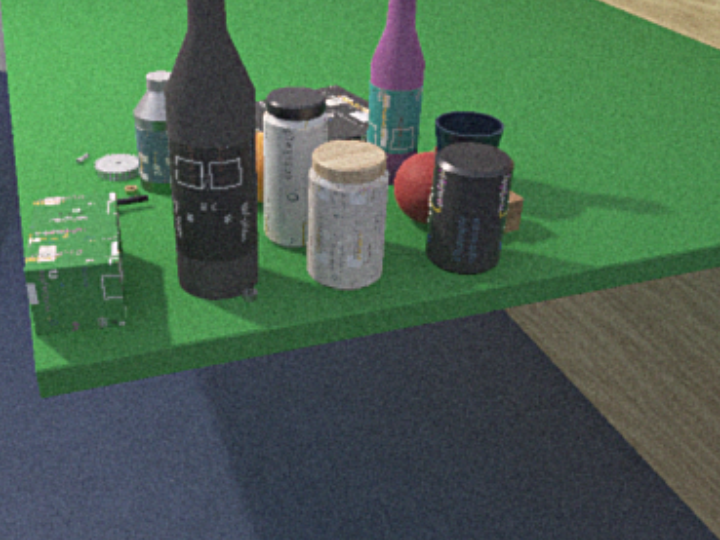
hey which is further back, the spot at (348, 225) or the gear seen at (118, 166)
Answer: The gear seen at (118, 166).
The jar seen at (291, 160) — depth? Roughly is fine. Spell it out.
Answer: Thirty-one inches.
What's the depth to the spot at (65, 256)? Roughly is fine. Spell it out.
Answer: Twenty-seven inches.
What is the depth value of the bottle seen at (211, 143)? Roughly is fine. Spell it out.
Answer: Twenty-seven inches.
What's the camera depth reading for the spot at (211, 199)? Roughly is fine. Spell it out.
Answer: Twenty-eight inches.
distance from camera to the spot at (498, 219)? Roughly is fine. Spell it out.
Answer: Thirty-one inches.
